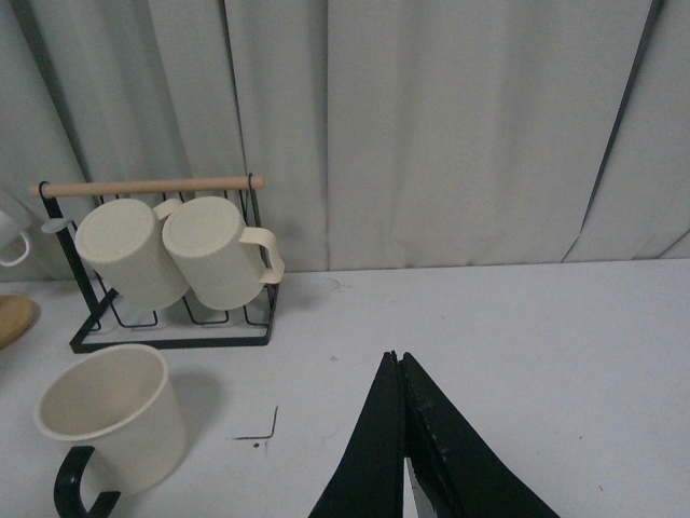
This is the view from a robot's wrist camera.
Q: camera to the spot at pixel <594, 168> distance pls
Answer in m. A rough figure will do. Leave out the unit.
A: 0.51
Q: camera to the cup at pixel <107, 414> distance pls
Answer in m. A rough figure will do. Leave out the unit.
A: 0.37
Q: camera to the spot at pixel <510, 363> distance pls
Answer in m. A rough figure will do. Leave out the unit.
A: 0.47
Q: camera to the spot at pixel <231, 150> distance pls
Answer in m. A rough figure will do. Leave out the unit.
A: 0.49
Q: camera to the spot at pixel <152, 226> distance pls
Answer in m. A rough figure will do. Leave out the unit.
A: 0.40
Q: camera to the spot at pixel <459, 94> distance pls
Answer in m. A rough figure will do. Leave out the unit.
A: 0.46
